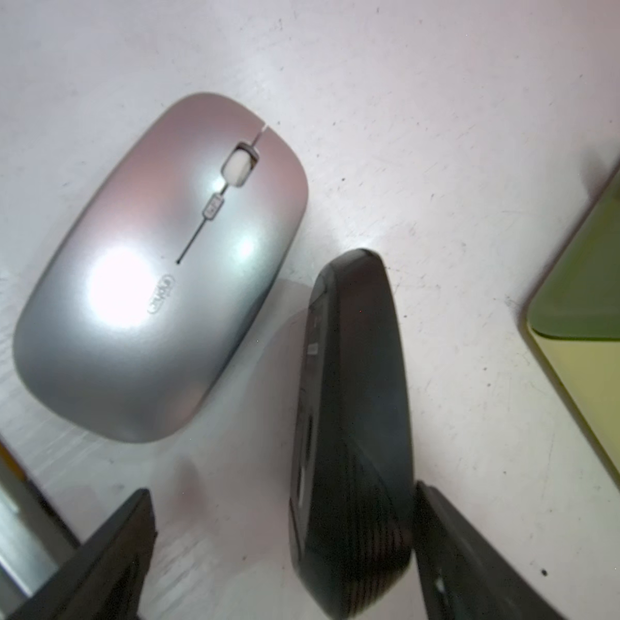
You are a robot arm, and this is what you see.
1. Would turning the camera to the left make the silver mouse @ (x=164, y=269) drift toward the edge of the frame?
no
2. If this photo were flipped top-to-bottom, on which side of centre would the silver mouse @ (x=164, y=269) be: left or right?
left
